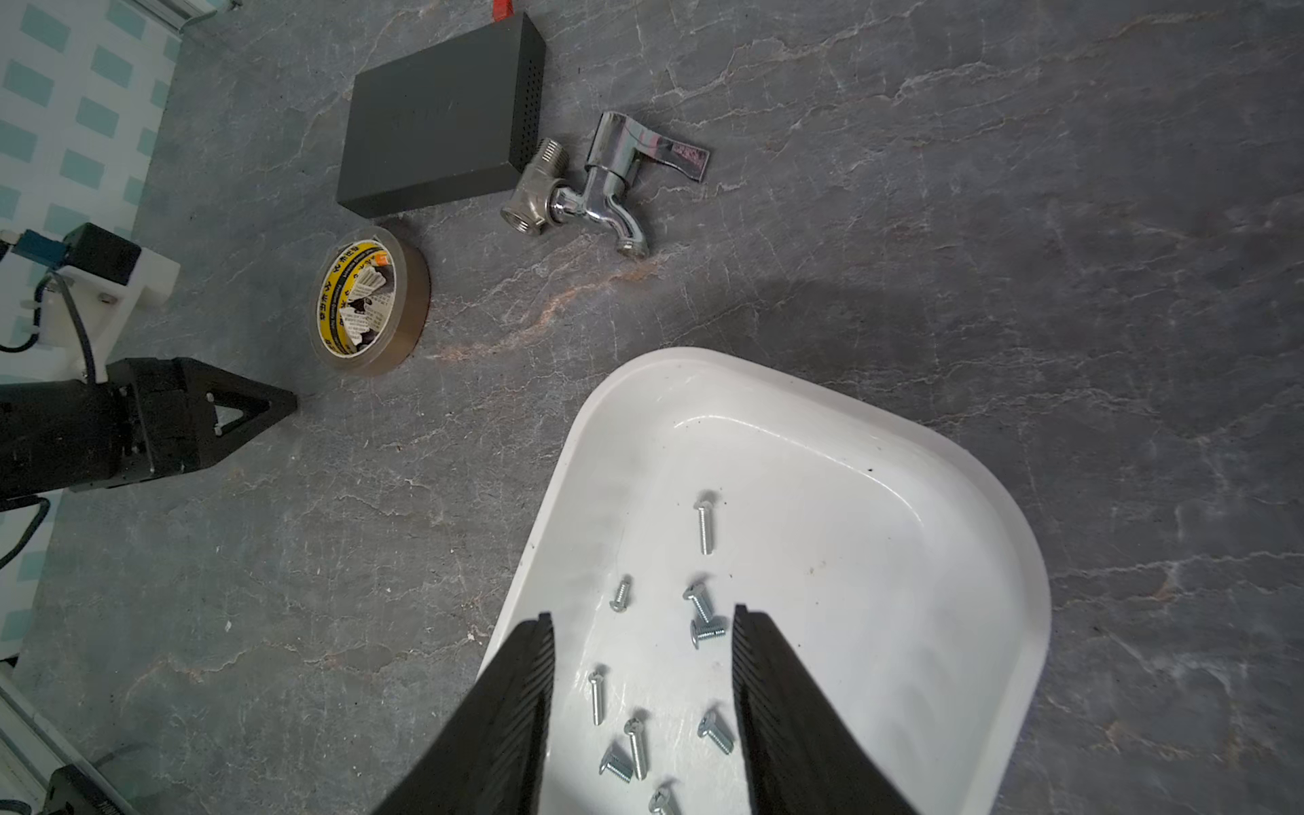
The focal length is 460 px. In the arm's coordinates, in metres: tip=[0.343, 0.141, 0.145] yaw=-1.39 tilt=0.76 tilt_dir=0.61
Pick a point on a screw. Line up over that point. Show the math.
Screw: pixel (631, 725)
Where the gripper would land: (746, 568)
Offset right in the image ~ -0.059 m
Offset up in the image ~ -0.071 m
Image right, in the arm's axes = (cos(yaw), sin(yaw)) = (cos(-1.39), sin(-1.39)) = (0.180, -0.984)
Image up, in the arm's axes = (-sin(yaw), cos(yaw)) = (0.984, 0.180)
Move = offset right * image right + offset up * image up = -0.059 * (0.180, -0.984) + (-0.071) * (0.984, 0.180) = (-0.080, 0.045) m
Goal = tip + move = (0.343, 0.141) + (-0.080, 0.045) = (0.263, 0.186) m
Length of the move = sqrt((-0.080)**2 + 0.045**2) = 0.092 m
Lined up already (within 0.02 m)? 0.092 >= 0.02, so no
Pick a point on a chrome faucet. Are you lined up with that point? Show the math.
Chrome faucet: pixel (545, 202)
Where the gripper would land: (746, 568)
Offset right in the image ~ -0.105 m
Offset up in the image ~ 0.187 m
Image right, in the arm's axes = (cos(yaw), sin(yaw)) = (cos(-1.39), sin(-1.39)) = (0.180, -0.984)
Image up, in the arm's axes = (-sin(yaw), cos(yaw)) = (0.984, 0.180)
Move = offset right * image right + offset up * image up = -0.105 * (0.180, -0.984) + 0.187 * (0.984, 0.180) = (0.165, 0.137) m
Goal = tip + move = (0.343, 0.141) + (0.165, 0.137) = (0.508, 0.278) m
Length of the move = sqrt(0.165**2 + 0.137**2) = 0.214 m
Lined up (within 0.02 m)? 0.214 >= 0.02, so no
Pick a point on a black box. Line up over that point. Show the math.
Black box: pixel (441, 137)
Where the gripper would land: (746, 568)
Offset right in the image ~ -0.192 m
Offset up in the image ~ 0.253 m
Image right, in the arm's axes = (cos(yaw), sin(yaw)) = (cos(-1.39), sin(-1.39)) = (0.180, -0.984)
Image up, in the arm's axes = (-sin(yaw), cos(yaw)) = (0.984, 0.180)
Move = offset right * image right + offset up * image up = -0.192 * (0.180, -0.984) + 0.253 * (0.984, 0.180) = (0.214, 0.234) m
Goal = tip + move = (0.343, 0.141) + (0.214, 0.234) = (0.557, 0.375) m
Length of the move = sqrt(0.214**2 + 0.234**2) = 0.317 m
Lined up already (within 0.02 m)? 0.317 >= 0.02, so no
